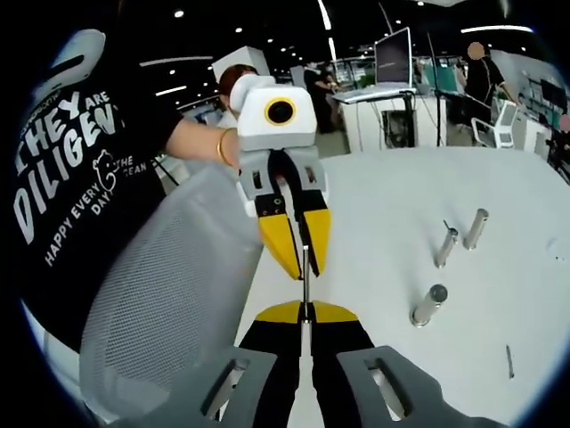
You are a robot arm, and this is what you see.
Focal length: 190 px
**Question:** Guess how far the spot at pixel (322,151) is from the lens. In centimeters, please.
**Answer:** 254.2

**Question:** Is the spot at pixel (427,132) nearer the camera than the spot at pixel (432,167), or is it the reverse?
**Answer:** spot at pixel (432,167)

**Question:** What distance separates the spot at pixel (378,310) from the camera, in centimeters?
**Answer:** 18.4

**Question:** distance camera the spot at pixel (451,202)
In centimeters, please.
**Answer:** 26.6

